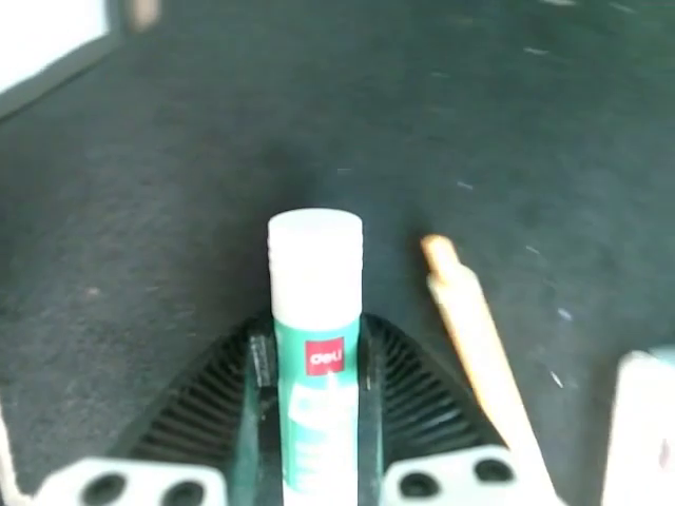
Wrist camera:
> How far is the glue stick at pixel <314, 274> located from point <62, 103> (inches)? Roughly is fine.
Somewhere around 3 inches.
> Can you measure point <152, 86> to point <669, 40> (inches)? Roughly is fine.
Straight line: 5 inches.
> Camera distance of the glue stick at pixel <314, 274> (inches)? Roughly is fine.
Around 4 inches.
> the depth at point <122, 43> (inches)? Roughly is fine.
I'd say 4 inches.
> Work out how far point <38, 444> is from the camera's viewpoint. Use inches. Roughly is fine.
6 inches.
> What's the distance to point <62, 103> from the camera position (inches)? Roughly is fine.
I'd say 5 inches.
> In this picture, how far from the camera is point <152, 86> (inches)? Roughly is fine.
It's 5 inches away.
